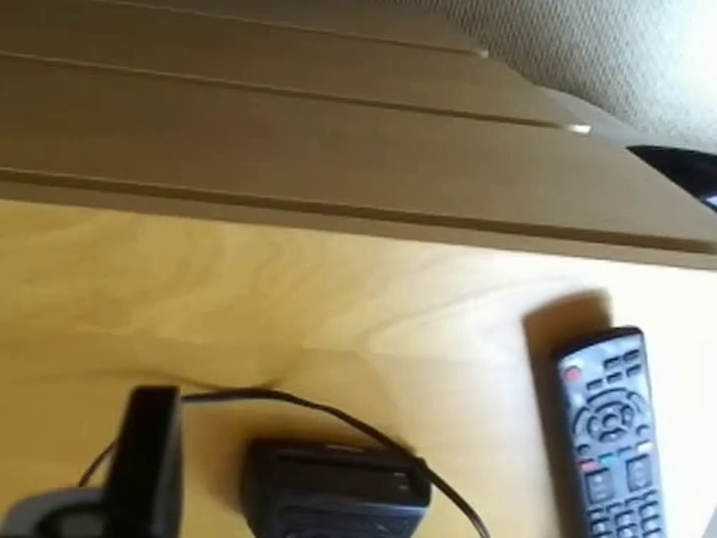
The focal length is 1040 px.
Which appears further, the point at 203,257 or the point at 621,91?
the point at 621,91

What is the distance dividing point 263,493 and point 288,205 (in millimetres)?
147

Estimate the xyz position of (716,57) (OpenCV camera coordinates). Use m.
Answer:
(0.449, -0.268, 1.382)

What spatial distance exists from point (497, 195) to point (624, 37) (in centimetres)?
81.1

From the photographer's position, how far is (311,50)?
90.2 cm

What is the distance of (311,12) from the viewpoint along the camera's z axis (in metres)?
1.070

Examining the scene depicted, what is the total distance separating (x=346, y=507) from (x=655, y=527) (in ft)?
0.622

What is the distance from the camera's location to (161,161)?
54.2cm

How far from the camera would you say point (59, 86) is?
0.640 m

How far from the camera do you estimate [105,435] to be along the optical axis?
518 mm

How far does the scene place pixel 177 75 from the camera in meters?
0.722

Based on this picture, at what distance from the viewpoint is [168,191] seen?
507 mm

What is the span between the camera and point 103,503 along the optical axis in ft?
0.386

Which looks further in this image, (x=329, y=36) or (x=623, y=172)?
(x=329, y=36)

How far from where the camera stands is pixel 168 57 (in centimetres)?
76.3

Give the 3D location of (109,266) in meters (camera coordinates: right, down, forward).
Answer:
(-0.118, -0.001, 0.480)

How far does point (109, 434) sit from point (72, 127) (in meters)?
0.175

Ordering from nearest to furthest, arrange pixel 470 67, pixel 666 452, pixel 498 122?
pixel 666 452 < pixel 498 122 < pixel 470 67

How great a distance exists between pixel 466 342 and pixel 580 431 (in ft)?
0.260

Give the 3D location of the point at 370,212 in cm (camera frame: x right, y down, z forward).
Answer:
(0.5, -2.9, 53.8)

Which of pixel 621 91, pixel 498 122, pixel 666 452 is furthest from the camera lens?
pixel 621 91

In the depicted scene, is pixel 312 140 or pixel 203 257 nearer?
pixel 203 257

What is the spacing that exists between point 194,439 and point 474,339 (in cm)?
15.5
